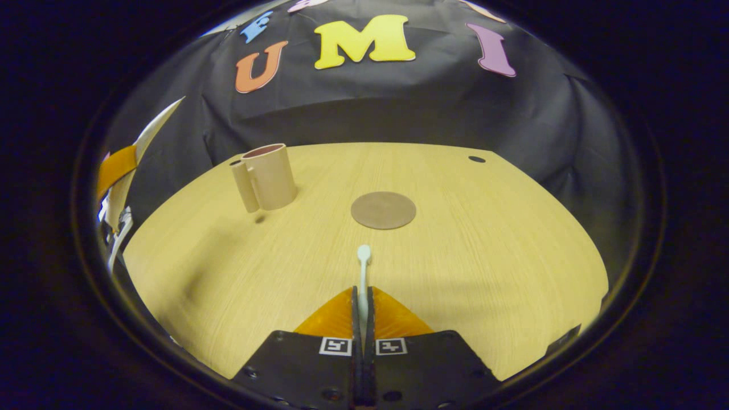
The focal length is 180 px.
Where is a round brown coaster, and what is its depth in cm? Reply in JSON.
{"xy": [383, 209], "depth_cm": 25.5}
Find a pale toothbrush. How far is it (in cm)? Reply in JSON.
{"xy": [363, 267], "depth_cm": 16.3}
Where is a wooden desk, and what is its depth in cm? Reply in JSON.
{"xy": [484, 256], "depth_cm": 16.8}
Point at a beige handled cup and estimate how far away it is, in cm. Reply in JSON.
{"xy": [267, 176], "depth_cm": 23.3}
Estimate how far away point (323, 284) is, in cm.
15.5
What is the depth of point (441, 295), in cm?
13.8
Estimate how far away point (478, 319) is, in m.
0.11
